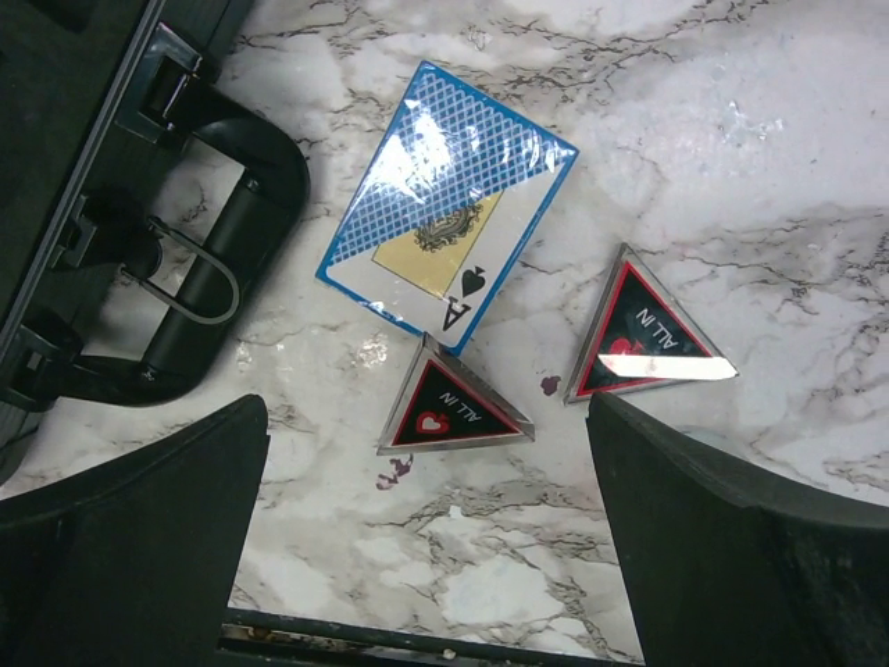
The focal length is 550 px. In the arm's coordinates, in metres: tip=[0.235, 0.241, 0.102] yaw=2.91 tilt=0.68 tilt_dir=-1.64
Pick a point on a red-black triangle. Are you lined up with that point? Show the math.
Red-black triangle: pixel (446, 410)
Going straight down, the gripper lands at: (458, 353)
Offset right in the image ≈ -0.006 m
Offset up in the image ≈ -0.025 m
Image right, in the arm's axes = (cos(yaw), sin(yaw)) = (cos(2.91), sin(2.91)) = (-0.973, 0.230)
Image up, in the arm's axes = (-sin(yaw), cos(yaw)) = (-0.230, -0.973)
Move = offset right · image right + offset up · image up = -0.006 · (-0.973, 0.230) + (-0.025) · (-0.230, -0.973) = (0.012, 0.023) m
Goal = tip + move = (0.235, 0.241) + (0.012, 0.023) = (0.247, 0.264) m
Distance to move = √(0.012² + 0.023²) = 0.026 m
Lined up (within 0.02 m)? 0.026 ≥ 0.02, so no
